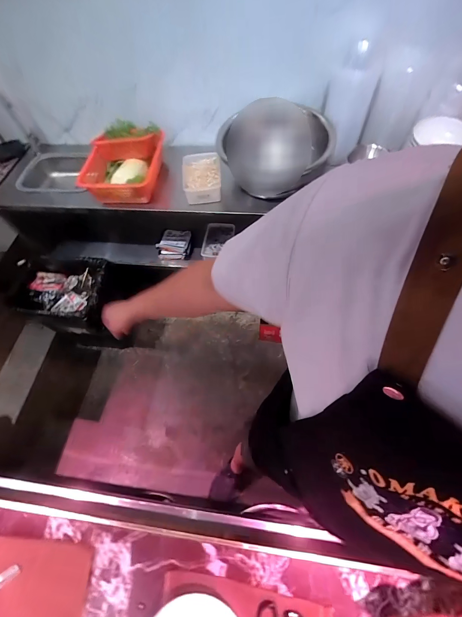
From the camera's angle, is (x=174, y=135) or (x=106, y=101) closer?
(x=106, y=101)

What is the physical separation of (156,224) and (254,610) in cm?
130.9

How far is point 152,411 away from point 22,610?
3.017ft

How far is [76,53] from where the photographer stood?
32.77 inches

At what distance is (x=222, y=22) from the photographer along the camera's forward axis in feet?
1.574

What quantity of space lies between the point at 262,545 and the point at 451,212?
625 mm

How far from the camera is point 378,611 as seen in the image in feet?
1.531

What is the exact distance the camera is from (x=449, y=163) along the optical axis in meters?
0.169

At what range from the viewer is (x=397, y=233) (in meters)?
0.175

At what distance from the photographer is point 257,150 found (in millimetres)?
882

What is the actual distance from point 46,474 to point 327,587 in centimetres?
149.3

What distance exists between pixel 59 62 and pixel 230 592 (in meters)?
1.479

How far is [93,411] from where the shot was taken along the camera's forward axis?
1.445m

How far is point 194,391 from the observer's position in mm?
1465

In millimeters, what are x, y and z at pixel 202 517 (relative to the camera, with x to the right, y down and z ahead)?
(-77, 567, 741)

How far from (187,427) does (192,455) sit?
4.95 inches

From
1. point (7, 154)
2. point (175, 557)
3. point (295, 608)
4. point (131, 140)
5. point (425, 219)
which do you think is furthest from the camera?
point (7, 154)

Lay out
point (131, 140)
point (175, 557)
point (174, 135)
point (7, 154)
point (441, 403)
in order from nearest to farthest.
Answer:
point (441, 403) → point (175, 557) → point (131, 140) → point (174, 135) → point (7, 154)

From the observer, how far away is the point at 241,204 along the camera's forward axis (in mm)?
984

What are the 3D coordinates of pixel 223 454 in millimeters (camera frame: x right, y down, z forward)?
(-36, 699, 1306)

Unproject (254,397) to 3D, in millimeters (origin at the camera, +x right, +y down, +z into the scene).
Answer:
(121, 462, 1418)

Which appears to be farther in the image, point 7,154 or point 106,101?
point 7,154

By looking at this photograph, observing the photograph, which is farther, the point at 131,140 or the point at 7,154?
the point at 7,154
